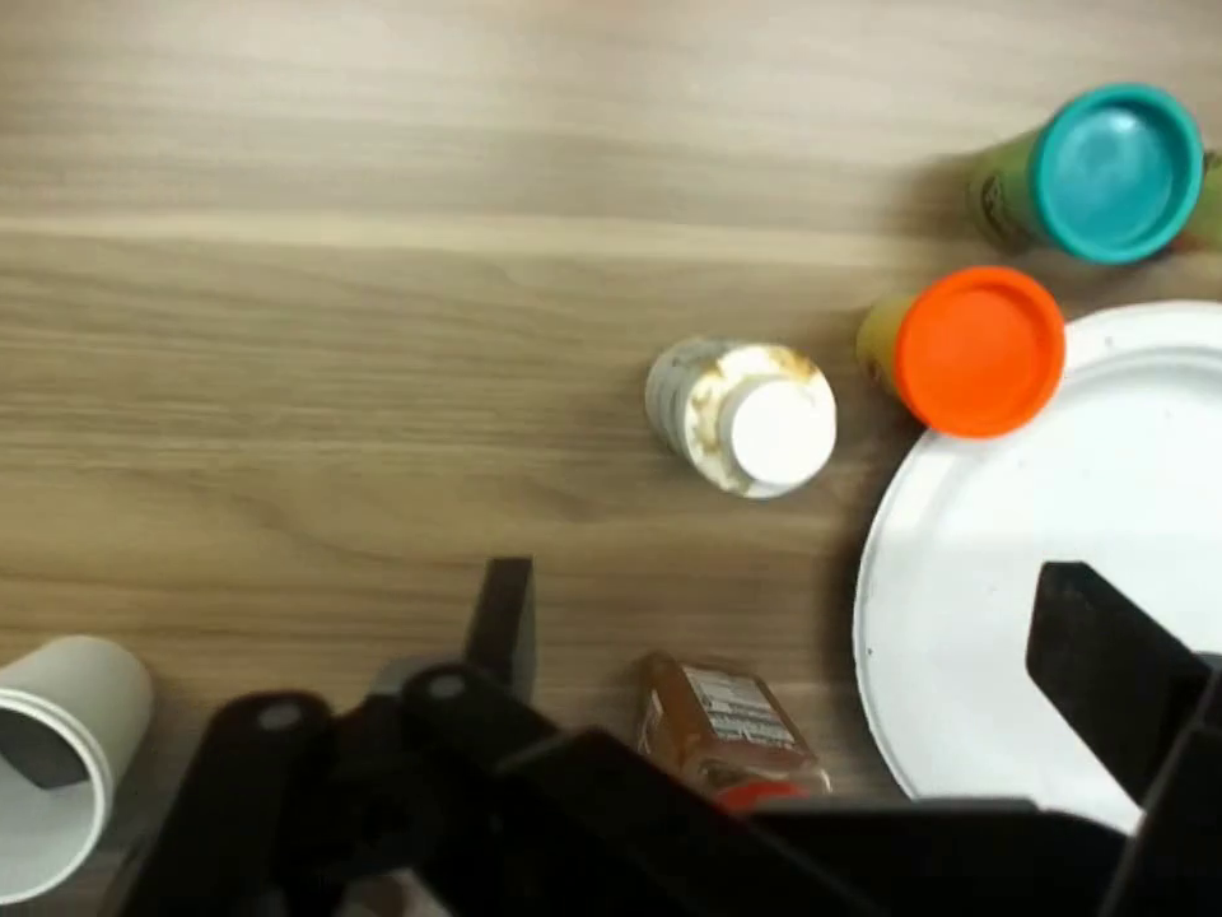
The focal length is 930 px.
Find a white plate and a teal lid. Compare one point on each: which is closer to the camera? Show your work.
White plate: at (1208, 469), depth ≈ 34.4 cm
Teal lid: at (1118, 154), depth ≈ 27.3 cm
Depths: 27.3 < 34.4
Closer to the camera: teal lid
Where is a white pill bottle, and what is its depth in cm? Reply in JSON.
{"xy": [738, 392], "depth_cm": 23.2}
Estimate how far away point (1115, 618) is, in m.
0.134
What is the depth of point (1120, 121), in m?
0.271
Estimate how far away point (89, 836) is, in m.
0.258
